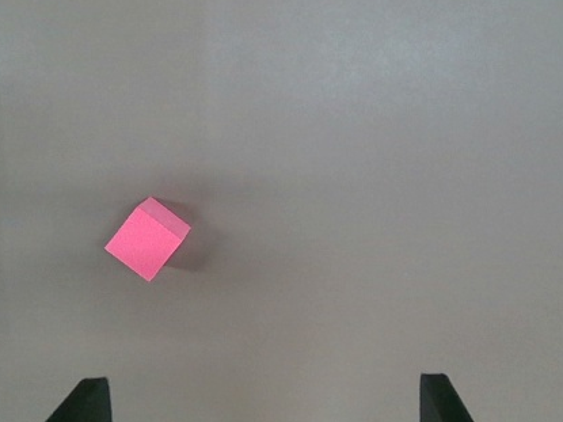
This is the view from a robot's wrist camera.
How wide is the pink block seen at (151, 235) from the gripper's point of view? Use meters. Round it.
0.06 m.
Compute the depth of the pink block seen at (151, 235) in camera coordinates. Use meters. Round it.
0.56 m.
